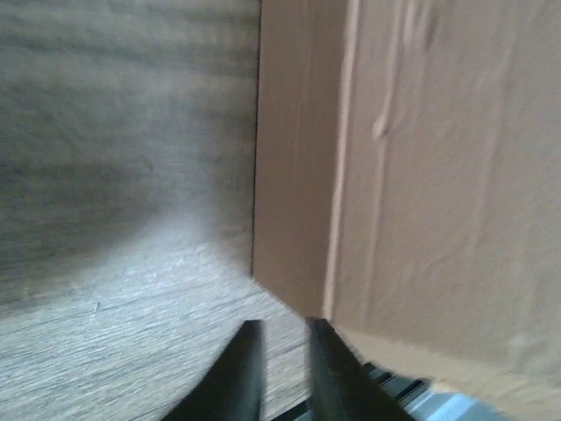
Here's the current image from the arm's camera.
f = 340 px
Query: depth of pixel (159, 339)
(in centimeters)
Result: It's 13.6 cm away.
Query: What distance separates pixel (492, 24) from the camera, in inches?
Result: It's about 3.2 in away.
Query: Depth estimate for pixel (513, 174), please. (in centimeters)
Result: That's 8.2 cm.
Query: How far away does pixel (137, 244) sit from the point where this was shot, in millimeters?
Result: Approximately 122 mm.
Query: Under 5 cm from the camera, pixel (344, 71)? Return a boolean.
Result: False
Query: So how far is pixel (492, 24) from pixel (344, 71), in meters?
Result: Just about 0.037 m.
